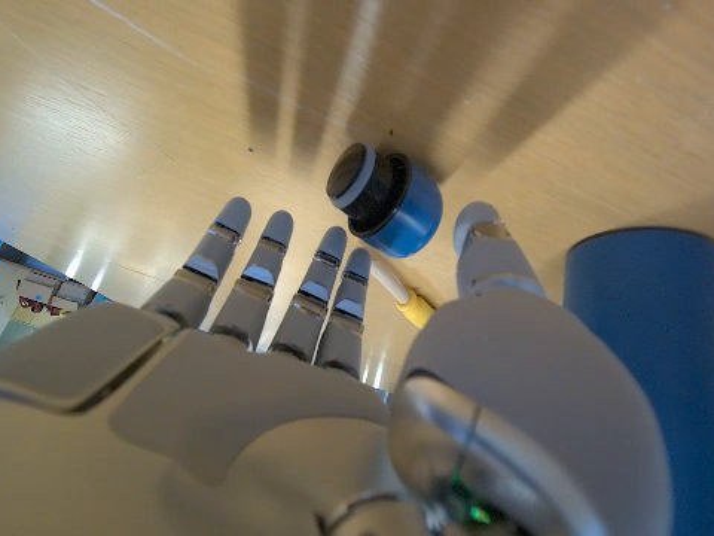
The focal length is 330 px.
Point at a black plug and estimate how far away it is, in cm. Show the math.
Location: (383, 197)
Opposite edges: (335, 166), (435, 230)
Size in pixels = √((435 − 335)² + (230 − 166)²) = 119 px
True size ≈ 5.3 cm
Depth = focal length × true size / size in pixels = 330 × 5.3 / 119 = 14.7 cm
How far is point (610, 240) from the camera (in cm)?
16.2
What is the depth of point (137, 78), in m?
0.169
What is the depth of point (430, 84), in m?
0.126
